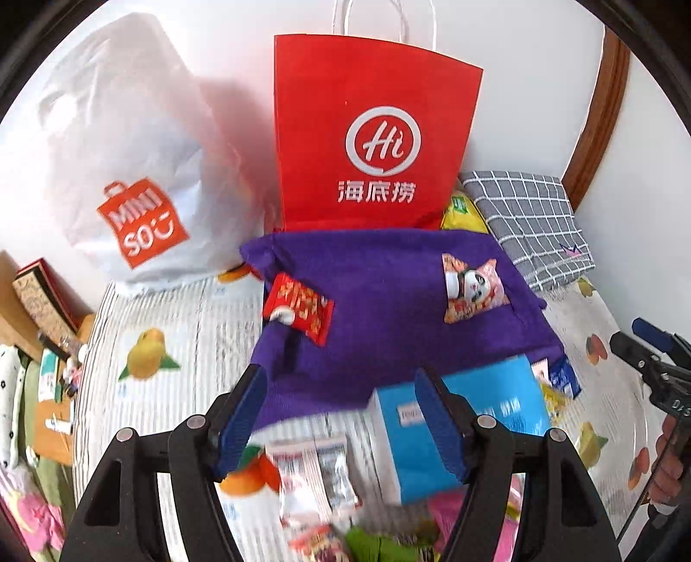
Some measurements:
Question: For my depth test, please say which of the red paper bag at (371, 130) and the purple towel at (388, 268) is the farther object. Reply in plain English.
Answer: Farther: the purple towel

Question: For my depth test, please say which of the pink panda packet at (473, 288) and point (147, 187) is the farther object. Reply in plain English.
Answer: Farther: the pink panda packet at (473, 288)

Question: For my depth test, please say which of point (332, 156) and the white plastic bag at (129, 173) is the farther object. Reply in plain English.
Answer: Farther: point (332, 156)

Question: Can you tell how far the red snack packet at (298, 307) is from the camera? Reply in plain English.
Answer: 24.8 cm from the camera.

Question: Determine whether point (119, 317) or point (149, 183) is closer to the camera. Reply in plain English.
Answer: The nearer one is point (149, 183).

Question: Quick one: depth of point (144, 217)? Reply in plain English.
Answer: Roughly 21.0 cm.

Question: Give the depth of point (364, 382) relative to the camera. Reply in plain English.
Answer: 23.9 cm or so.

